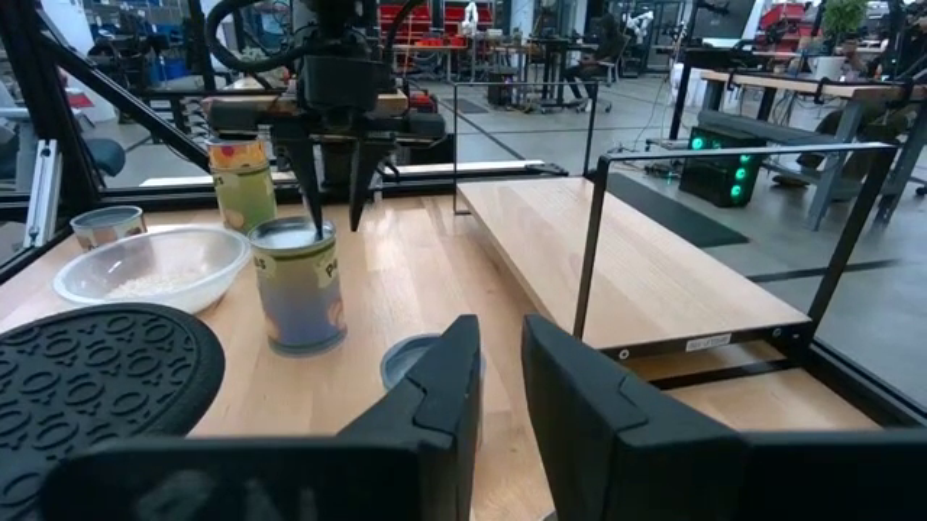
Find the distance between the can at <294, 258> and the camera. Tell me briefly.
The can at <294, 258> has a depth from the camera of 356 mm.
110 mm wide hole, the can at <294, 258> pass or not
Yes.
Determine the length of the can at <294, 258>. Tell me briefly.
The real-world length of the can at <294, 258> comes to approximately 115 mm.
